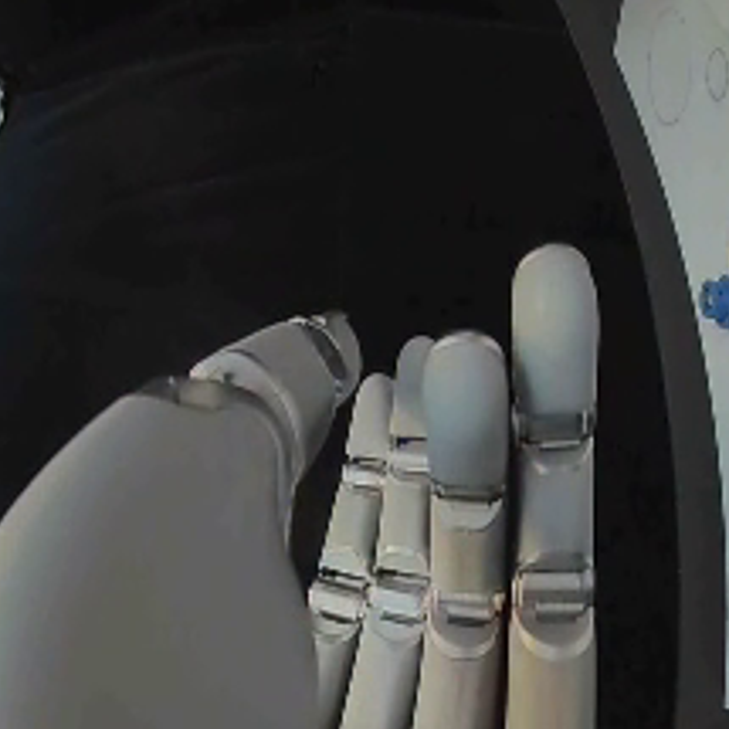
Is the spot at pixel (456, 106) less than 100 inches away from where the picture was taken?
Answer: yep
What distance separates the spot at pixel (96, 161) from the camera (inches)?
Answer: About 45.2 inches from the camera.
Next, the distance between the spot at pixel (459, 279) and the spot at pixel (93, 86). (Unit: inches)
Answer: Somewhere around 51.5 inches.
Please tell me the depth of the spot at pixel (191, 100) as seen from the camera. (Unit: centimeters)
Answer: Its depth is about 118.3 centimeters.
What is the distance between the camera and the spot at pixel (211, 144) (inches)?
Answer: Around 43.2 inches.
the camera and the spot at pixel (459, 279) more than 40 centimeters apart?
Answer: yep
